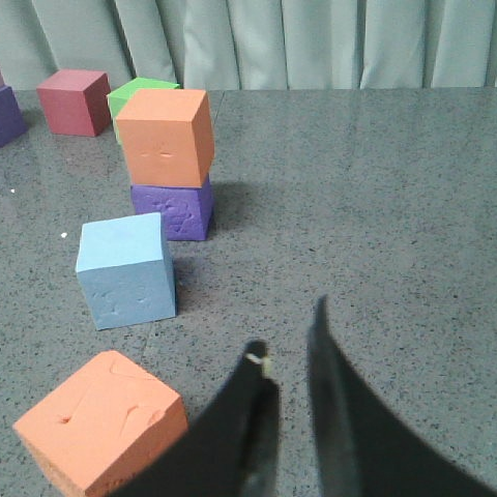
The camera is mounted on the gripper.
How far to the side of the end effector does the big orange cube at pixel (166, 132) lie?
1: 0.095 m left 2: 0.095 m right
1
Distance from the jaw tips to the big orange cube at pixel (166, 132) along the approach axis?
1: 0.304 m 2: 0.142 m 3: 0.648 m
1
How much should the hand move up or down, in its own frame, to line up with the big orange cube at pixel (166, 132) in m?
0.007 m up
